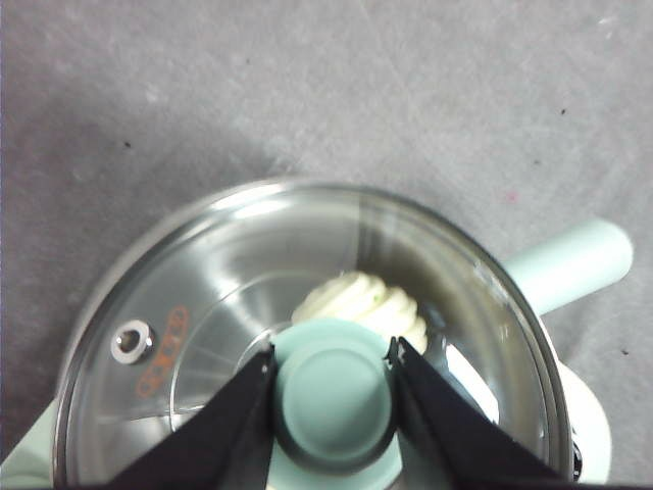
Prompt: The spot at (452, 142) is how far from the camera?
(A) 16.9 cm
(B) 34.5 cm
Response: B

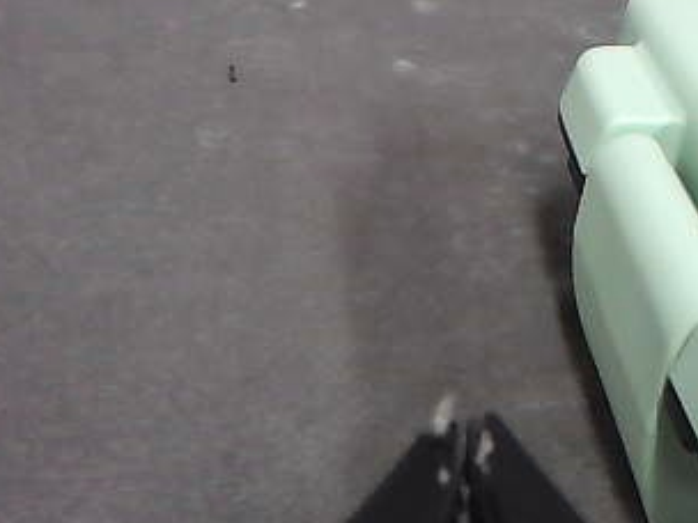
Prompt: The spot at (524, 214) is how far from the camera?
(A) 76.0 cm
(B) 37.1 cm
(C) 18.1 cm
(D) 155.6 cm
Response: B

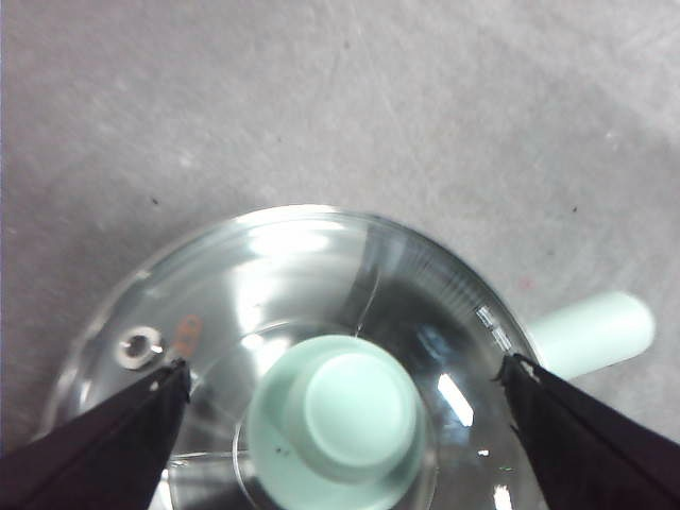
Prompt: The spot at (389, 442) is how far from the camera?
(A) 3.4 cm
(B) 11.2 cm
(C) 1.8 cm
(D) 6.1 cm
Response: B

